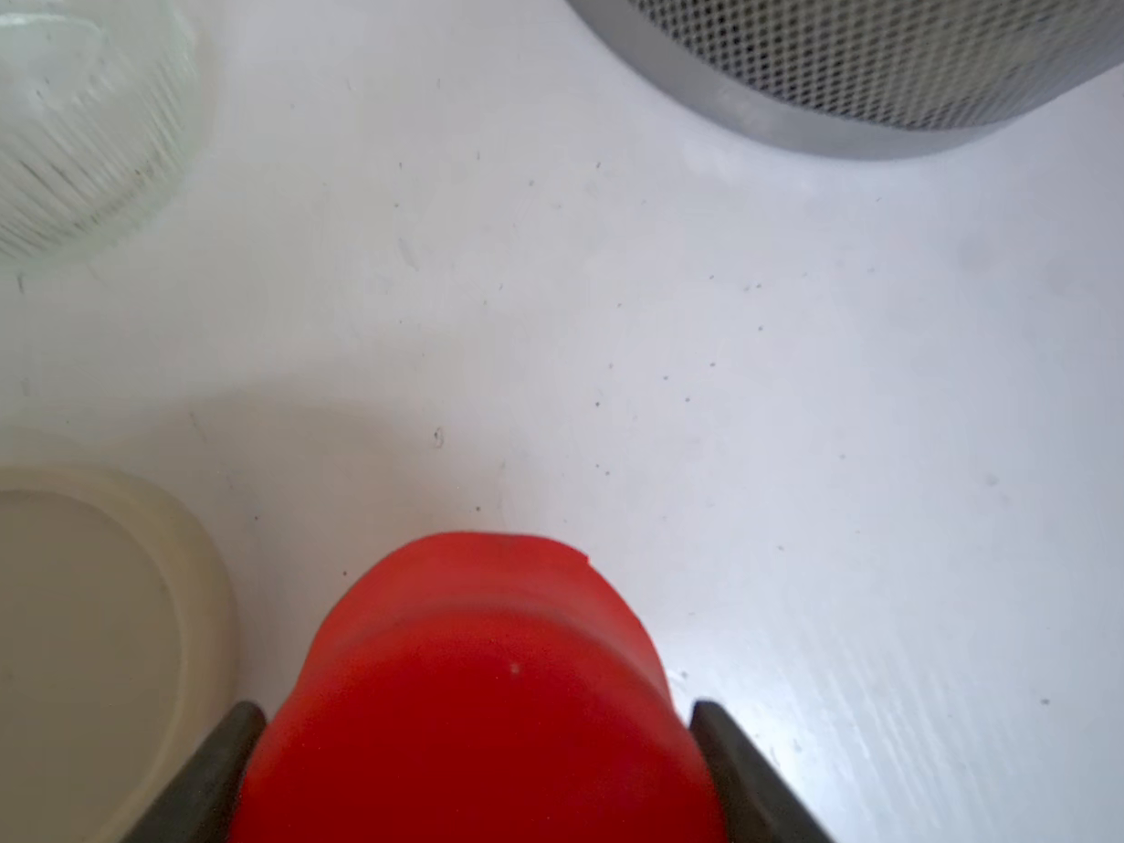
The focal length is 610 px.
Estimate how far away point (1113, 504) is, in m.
0.174
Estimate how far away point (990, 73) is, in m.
0.146
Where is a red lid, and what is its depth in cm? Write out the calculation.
Location: (477, 786)
Edges: (262, 735), (689, 735)
Size in the image = 689 − 262 = 427 px
Actual size ≈ 5.1 cm
Distance from the camera = focal length × actual size / size in the image = 610 × 5.1 / 427 = 7.3 cm
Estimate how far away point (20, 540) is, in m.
0.130
